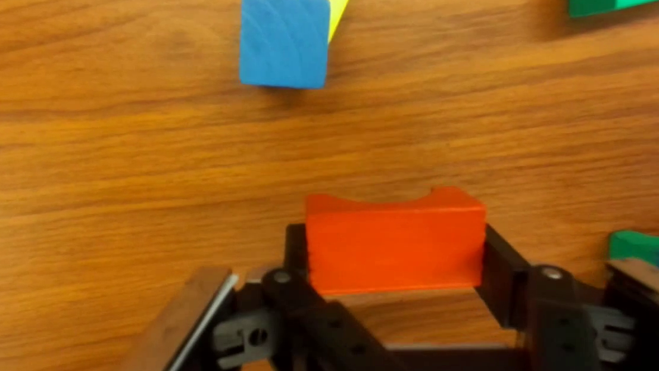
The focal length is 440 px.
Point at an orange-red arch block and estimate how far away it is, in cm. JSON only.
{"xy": [394, 246], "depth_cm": 14.5}
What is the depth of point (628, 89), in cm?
19.1
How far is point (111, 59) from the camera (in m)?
0.184
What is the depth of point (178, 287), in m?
0.211
